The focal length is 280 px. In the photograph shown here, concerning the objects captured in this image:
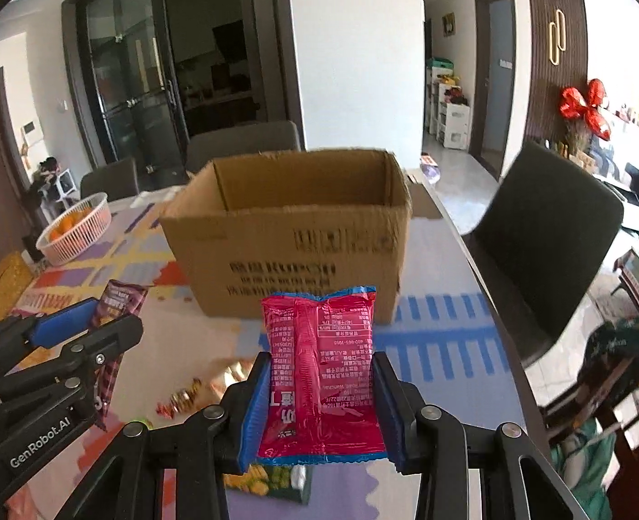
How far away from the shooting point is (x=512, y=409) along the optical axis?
204 mm

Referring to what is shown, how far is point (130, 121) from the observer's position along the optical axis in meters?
1.403

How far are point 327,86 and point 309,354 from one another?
137.3cm

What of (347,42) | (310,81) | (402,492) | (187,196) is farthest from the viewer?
(310,81)

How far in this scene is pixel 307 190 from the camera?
0.362m

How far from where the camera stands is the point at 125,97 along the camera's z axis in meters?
1.282

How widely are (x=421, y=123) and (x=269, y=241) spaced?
1.334 metres

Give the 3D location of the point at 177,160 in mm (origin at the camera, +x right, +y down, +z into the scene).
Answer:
(-928, -667, 1600)

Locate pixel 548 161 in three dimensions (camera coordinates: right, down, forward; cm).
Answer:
(56.9, -26.4, 50.1)

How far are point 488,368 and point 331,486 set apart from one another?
0.653 ft

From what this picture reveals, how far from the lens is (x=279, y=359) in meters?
0.111

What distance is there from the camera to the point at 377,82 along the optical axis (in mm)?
1135

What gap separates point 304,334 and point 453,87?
3952 mm

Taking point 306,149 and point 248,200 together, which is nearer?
point 248,200

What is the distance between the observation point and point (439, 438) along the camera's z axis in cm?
5.7

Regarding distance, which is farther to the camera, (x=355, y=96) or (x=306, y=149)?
(x=306, y=149)

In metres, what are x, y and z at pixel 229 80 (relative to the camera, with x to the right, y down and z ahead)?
(-1.164, -2.361, 2.991)

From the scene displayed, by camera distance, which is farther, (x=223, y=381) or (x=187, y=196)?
(x=187, y=196)

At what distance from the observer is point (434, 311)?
31.4 centimetres

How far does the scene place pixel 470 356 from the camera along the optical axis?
0.260m

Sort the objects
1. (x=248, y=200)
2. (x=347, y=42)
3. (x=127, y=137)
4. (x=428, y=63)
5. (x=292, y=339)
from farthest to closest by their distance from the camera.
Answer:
1. (x=428, y=63)
2. (x=127, y=137)
3. (x=347, y=42)
4. (x=248, y=200)
5. (x=292, y=339)

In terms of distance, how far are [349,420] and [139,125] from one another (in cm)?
203.2

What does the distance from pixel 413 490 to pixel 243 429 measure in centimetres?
20.1
